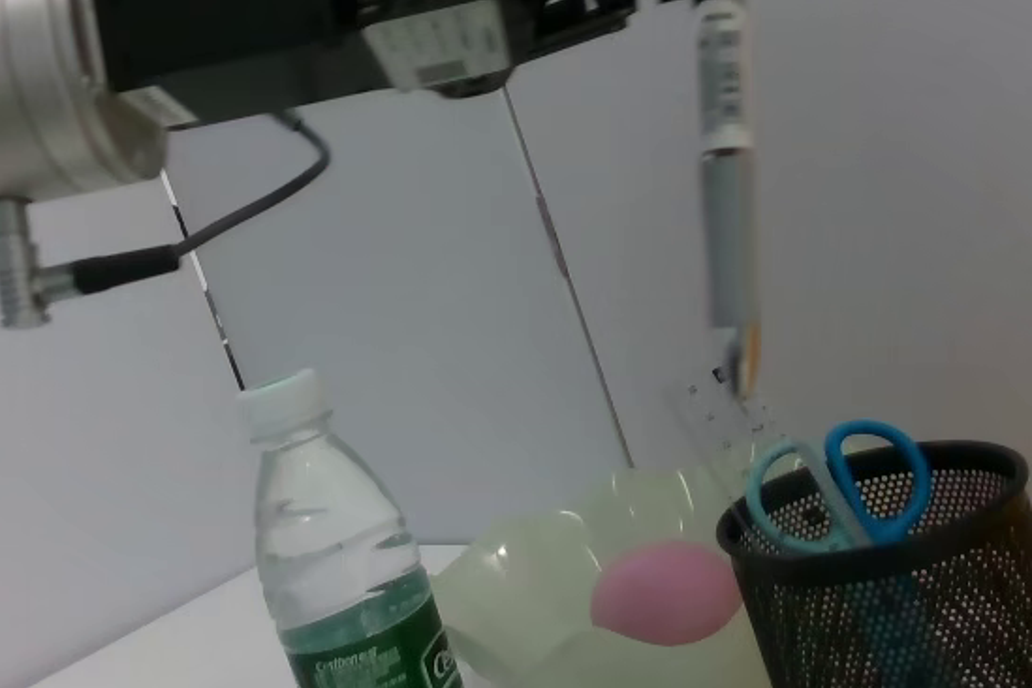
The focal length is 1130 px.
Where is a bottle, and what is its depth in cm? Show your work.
Pixel: (344, 583)
Edge pixels: (269, 610), (420, 559)
Apparent span = √((420 - 269)² + (610 - 559)²) = 159 px
Physical span ≈ 5.9 cm
Distance = focal length · physical span / apparent span = 1130 · 5.9 / 159 = 41.9 cm
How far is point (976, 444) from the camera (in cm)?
33.0
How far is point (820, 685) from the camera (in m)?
0.299
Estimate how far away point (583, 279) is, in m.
0.634
